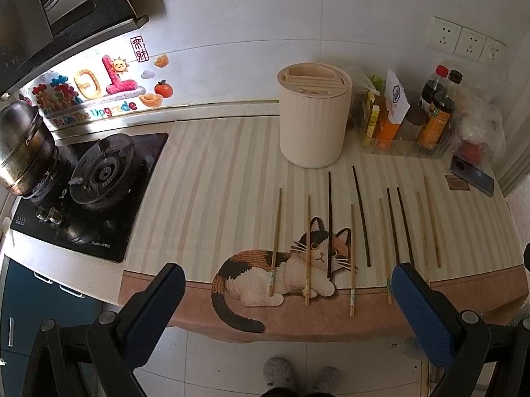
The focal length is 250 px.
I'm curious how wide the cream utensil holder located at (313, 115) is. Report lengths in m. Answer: Around 0.140 meters across.
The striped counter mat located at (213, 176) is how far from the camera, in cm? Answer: I'd estimate 56.0 centimeters.
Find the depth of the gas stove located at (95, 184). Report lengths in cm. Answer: Maybe 51.2 centimeters.
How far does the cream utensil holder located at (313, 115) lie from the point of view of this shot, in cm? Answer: About 44.3 centimeters from the camera.
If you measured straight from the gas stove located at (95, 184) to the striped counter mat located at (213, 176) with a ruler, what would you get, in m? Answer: Roughly 0.339 meters in a straight line.
